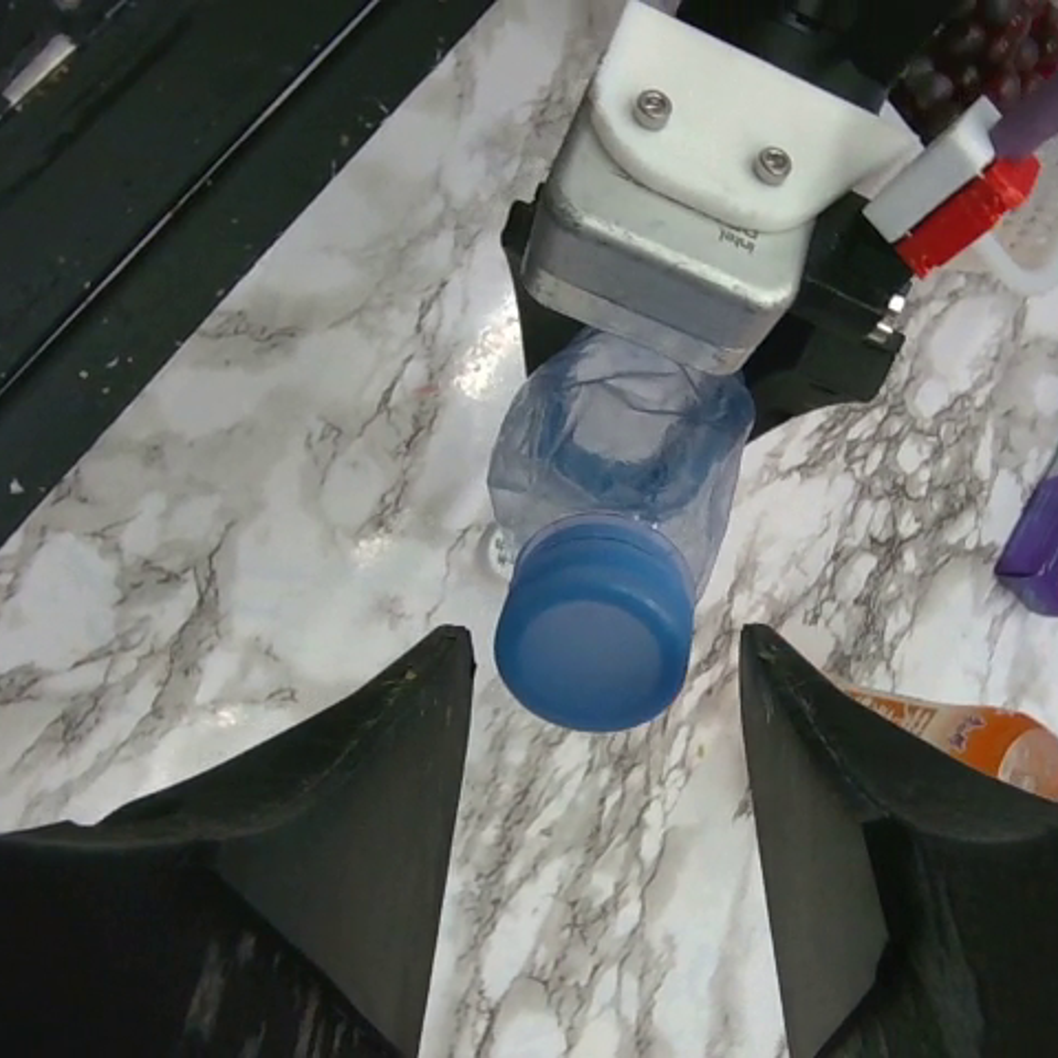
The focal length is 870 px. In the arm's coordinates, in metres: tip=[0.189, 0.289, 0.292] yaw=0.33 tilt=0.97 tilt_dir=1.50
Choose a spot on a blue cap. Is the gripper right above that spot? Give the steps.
Blue cap: at (596, 618)
Spot straight below the gripper: (603, 647)
Gap right in the image ≈ -0.007 m
Gap up in the image ≈ 0.007 m
Image right, in the arm's axes = (cos(yaw), sin(yaw)) = (cos(0.33), sin(0.33)) = (0.946, 0.324)
Image up, in the arm's axes = (-sin(yaw), cos(yaw)) = (-0.324, 0.946)
Move = gap right · image right + gap up · image up = -0.007 · (0.946, 0.324) + 0.007 · (-0.324, 0.946) = (-0.009, 0.004) m
Goal = tip + move = (0.189, 0.289) + (-0.009, 0.004) = (0.180, 0.293) m
Distance to move = √((-0.009)² + 0.004²) = 0.010 m
Lined up (within 0.02 m)? 0.010 < 0.02, so yes
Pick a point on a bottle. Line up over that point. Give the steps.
Bottle: at (616, 461)
Spot straight below the gripper: (603, 647)
Gap right in the image ≈ 0.014 m
Gap up in the image ≈ 0.034 m
Image right, in the arm's axes = (cos(yaw), sin(yaw)) = (cos(0.33), sin(0.33)) = (0.946, 0.324)
Image up, in the arm's axes = (-sin(yaw), cos(yaw)) = (-0.324, 0.946)
Move = gap right · image right + gap up · image up = 0.014 · (0.946, 0.324) + 0.034 · (-0.324, 0.946) = (0.002, 0.037) m
Goal = tip + move = (0.189, 0.289) + (0.002, 0.037) = (0.191, 0.326) m
Distance to move = √(0.002² + 0.037²) = 0.037 m
Already lined up (within 0.02 m)? 0.037 ≥ 0.02, so no
